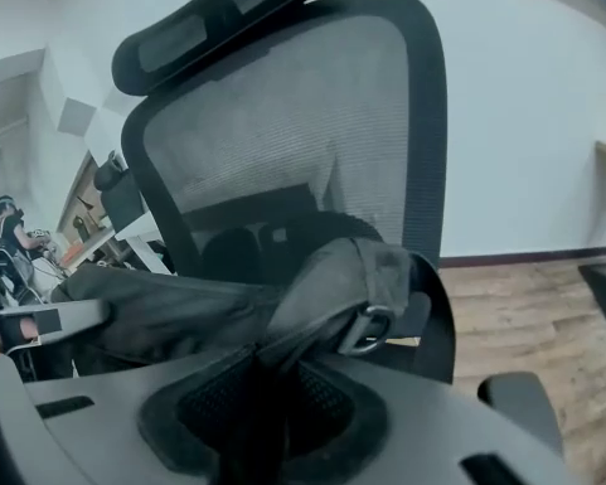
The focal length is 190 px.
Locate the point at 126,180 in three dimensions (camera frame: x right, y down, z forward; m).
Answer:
(-0.927, -0.357, 0.738)

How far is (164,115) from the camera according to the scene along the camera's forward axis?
24.3cm

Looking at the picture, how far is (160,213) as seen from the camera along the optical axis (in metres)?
0.300

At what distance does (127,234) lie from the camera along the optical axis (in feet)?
1.768

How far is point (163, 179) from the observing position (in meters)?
0.294

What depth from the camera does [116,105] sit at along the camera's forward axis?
658 mm

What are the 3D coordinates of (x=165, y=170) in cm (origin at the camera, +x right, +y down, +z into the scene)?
(-24.8, -13.9, 28.6)

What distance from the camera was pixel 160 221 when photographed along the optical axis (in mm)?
302

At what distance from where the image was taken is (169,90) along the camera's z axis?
220 millimetres

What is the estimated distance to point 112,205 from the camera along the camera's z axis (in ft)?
2.674
